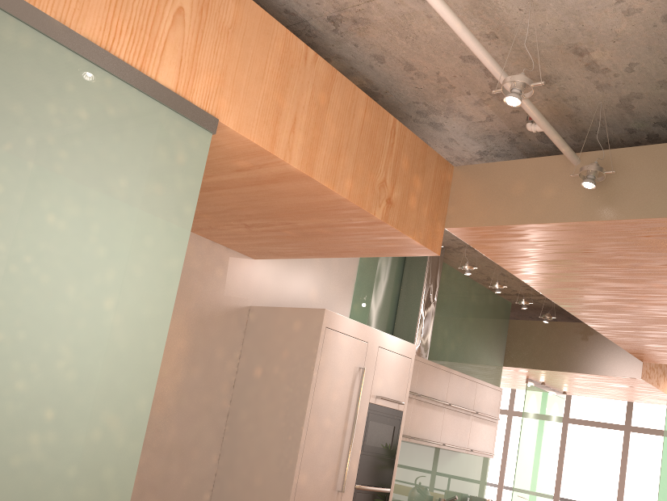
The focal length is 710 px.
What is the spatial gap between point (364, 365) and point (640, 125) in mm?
2385

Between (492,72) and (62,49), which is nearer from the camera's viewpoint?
(62,49)

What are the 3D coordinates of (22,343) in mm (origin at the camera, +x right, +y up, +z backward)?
(-1004, -298, -2268)

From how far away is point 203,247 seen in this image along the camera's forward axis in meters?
4.91

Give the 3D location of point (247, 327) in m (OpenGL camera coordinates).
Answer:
(-0.63, -0.57, -5.19)

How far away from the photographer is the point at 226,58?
300 cm

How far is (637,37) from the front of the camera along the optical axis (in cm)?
324

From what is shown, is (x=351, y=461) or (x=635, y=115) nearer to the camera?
(x=635, y=115)

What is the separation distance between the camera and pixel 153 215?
2686 mm

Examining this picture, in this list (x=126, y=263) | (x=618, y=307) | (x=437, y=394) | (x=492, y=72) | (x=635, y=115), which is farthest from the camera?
(x=437, y=394)

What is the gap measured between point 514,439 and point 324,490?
28.5 ft

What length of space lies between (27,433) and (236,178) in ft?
5.63

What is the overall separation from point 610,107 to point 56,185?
2.84 metres

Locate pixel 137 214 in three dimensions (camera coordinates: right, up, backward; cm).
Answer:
(-72, 13, -263)

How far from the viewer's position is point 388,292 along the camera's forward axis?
6602mm

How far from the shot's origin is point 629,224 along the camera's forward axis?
3.73 m

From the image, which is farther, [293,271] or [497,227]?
[293,271]

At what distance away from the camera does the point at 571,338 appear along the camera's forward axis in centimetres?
801

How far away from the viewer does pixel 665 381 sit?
814cm

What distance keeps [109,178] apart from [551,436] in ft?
27.9

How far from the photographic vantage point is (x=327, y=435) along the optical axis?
188 inches

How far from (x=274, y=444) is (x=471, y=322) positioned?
3.70 meters

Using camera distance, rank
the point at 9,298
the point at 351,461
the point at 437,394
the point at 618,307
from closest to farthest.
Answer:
the point at 9,298
the point at 351,461
the point at 618,307
the point at 437,394
